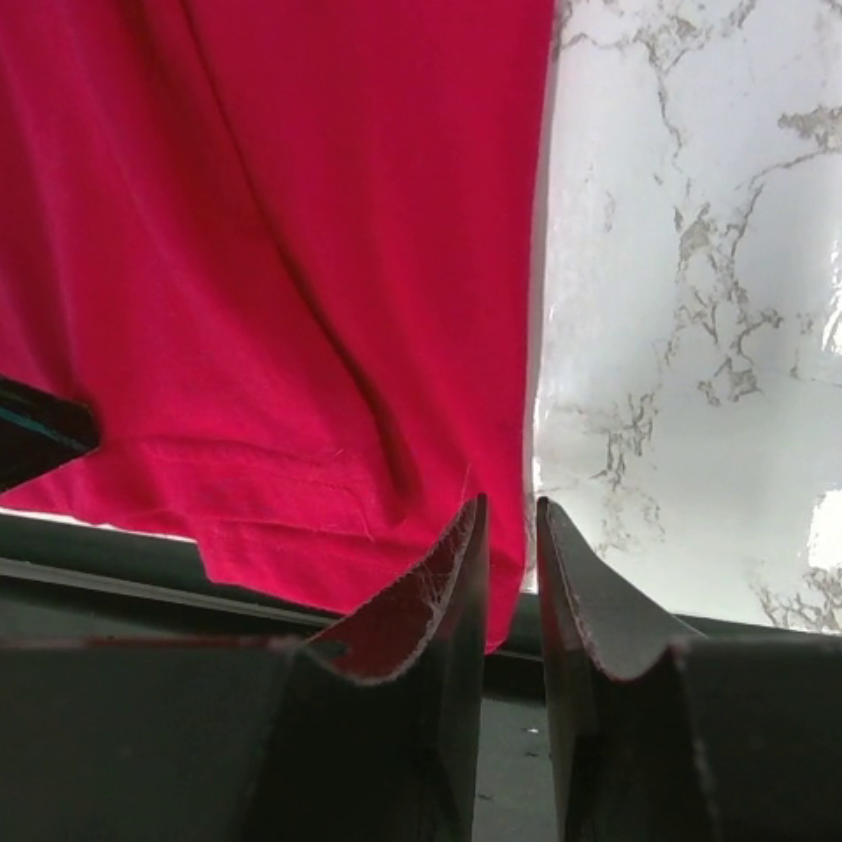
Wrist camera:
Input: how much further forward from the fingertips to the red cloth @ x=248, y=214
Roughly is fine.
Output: 7cm more.
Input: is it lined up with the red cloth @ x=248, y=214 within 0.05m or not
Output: no
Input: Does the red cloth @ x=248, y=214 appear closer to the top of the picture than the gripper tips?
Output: Yes.
